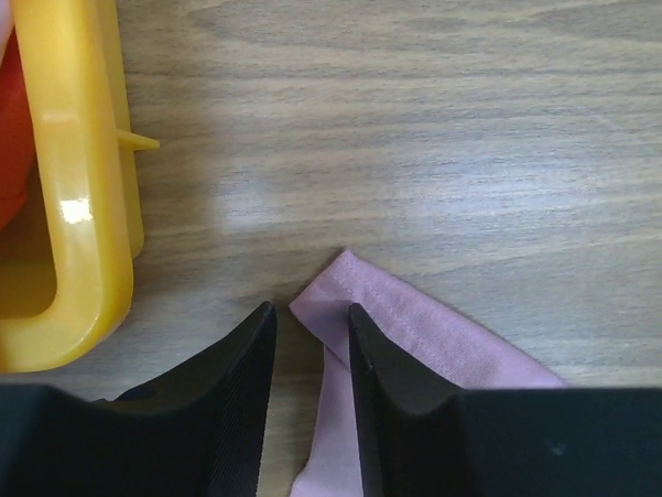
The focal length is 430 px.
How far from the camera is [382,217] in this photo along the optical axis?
15.1 cm

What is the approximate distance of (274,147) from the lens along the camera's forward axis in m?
0.146

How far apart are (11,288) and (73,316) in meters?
0.024

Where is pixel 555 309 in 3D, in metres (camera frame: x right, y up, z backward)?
(0.084, -0.023, -0.160)

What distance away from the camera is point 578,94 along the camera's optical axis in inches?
5.91

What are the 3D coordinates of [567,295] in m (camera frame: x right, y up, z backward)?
(0.088, -0.018, -0.160)

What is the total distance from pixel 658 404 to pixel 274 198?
128mm

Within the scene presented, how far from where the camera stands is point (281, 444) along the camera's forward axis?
16.0 centimetres

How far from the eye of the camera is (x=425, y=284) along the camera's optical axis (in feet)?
0.510

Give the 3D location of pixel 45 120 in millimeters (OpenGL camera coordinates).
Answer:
(-54, 24, -81)

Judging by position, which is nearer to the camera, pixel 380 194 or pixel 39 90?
pixel 39 90

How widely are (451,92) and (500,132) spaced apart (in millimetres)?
22

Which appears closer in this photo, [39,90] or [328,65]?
[39,90]

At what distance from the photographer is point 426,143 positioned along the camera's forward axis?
0.489 feet

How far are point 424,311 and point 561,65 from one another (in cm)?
9.7

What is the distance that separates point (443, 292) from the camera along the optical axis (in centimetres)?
15.6

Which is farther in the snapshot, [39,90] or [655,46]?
[655,46]

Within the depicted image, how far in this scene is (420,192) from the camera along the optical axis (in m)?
0.151

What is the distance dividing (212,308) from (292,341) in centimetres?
3.1

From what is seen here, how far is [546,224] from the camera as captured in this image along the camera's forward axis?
0.510 feet
